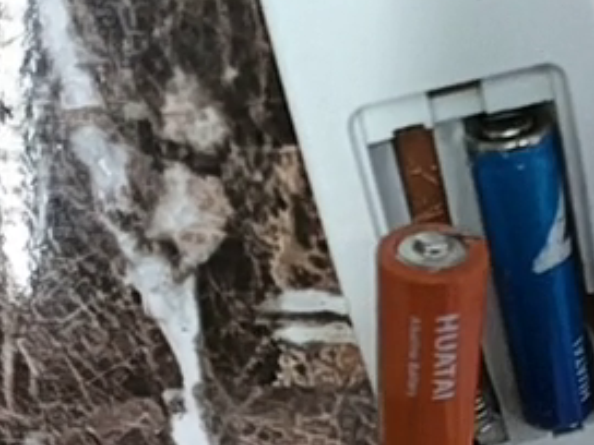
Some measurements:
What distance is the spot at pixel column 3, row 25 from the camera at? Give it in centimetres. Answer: 9.2 centimetres
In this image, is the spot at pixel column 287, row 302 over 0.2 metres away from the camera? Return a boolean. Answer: false
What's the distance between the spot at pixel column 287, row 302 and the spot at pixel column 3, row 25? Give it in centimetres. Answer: 5.5 centimetres
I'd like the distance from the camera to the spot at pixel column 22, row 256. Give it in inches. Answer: 4.1 inches
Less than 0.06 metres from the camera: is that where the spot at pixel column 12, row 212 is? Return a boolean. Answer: false
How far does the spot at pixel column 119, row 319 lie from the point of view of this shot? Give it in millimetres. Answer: 108 millimetres
